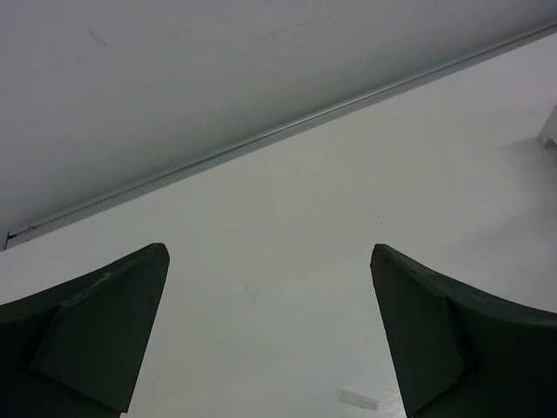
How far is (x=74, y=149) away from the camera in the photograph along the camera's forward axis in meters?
0.511

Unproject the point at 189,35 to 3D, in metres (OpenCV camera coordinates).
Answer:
(-0.124, -0.241, 0.455)

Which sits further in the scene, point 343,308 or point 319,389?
point 343,308

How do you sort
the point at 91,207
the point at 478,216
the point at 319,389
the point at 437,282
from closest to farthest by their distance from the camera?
the point at 437,282
the point at 319,389
the point at 478,216
the point at 91,207

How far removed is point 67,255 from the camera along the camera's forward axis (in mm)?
483

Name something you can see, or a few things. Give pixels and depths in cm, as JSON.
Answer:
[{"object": "small white scrap", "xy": [359, 400], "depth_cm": 31.2}]

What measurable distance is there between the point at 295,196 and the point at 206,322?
200mm

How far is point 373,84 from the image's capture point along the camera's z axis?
24.04 inches

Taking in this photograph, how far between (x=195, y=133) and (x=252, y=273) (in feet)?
0.906

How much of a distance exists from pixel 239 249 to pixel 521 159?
1.259 feet

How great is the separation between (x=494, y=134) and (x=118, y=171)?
57.7 centimetres

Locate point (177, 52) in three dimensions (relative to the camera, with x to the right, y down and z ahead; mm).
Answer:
(-143, -222, 466)

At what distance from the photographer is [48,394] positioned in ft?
0.248

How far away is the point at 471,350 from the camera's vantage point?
0.234 ft

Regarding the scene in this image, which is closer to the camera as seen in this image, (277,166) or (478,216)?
(478,216)

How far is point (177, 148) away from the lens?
56.9cm

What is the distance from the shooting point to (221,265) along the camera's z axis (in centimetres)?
42.7

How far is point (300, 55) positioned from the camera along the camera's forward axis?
1.732ft
